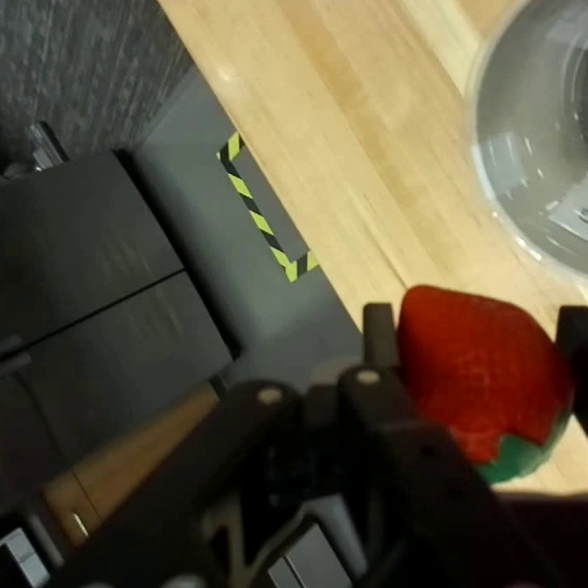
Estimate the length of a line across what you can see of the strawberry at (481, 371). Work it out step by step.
Real size ≈ 5.3 cm
Edges: (404, 294), (554, 444)
Apparent size = √((554 − 404)² + (444 − 294)²) = 212 px
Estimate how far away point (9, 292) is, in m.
2.071
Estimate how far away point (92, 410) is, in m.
2.170
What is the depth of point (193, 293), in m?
2.590
